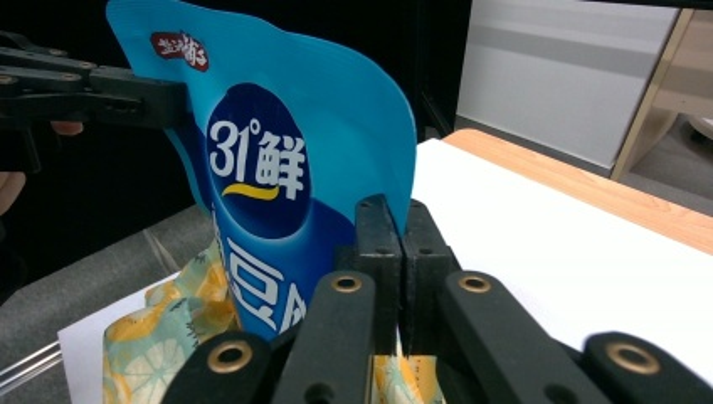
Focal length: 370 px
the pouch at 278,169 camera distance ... 15.5 centimetres
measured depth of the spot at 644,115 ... 118.9 centimetres
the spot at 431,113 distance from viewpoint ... 149.2 centimetres
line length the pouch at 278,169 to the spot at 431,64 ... 140.3 centimetres
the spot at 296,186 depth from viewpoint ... 15.2 centimetres
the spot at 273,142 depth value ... 15.2 centimetres
